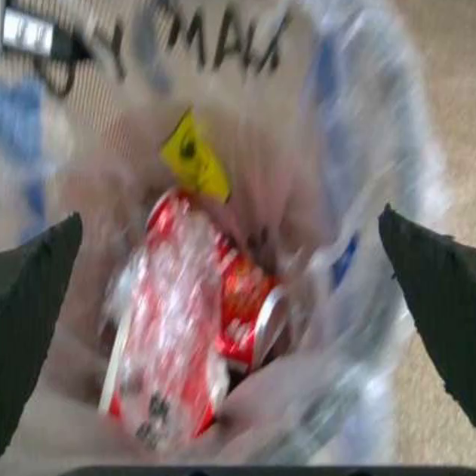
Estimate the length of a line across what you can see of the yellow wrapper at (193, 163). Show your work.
Actual size ≈ 3.3 cm
Endpoints: (174, 174), (213, 152)
Apparent size = √((213 − 174)² + (174 − 152)²) = 45 px
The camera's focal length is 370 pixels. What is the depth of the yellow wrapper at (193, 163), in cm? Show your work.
Depth = focal length × actual size / apparent size = 370 × 3.3 / 45 = 27.1 cm
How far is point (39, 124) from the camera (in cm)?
22.9
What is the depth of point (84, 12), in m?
0.235
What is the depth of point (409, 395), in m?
0.467
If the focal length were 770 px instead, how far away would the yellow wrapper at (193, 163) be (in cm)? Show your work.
Depth = focal length × actual size / apparent size = 770 × 3.3 / 45 = 56.5 cm
